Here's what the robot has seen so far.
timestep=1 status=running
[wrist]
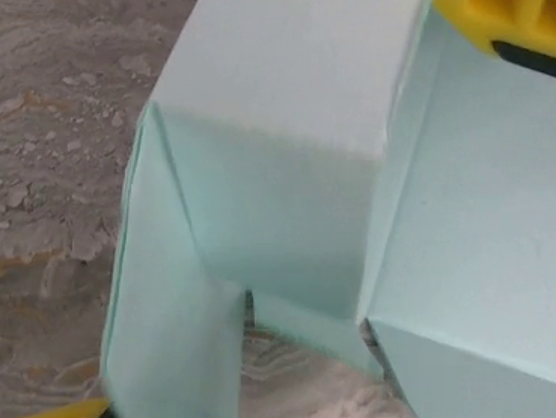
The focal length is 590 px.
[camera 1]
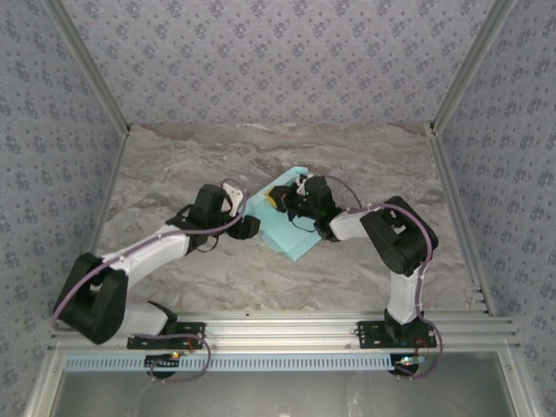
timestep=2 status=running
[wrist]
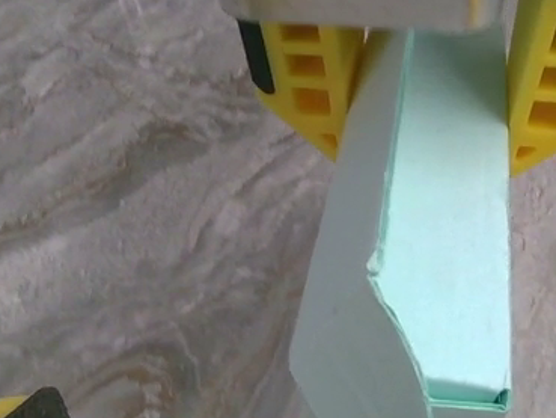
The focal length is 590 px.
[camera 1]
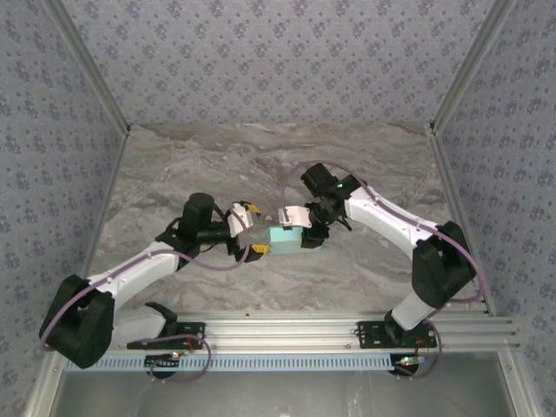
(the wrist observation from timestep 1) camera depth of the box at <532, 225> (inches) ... 8.3
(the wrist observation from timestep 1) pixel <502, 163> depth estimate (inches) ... 8.5
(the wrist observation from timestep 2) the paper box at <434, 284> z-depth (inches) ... 4.6
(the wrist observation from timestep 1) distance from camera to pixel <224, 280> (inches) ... 5.0
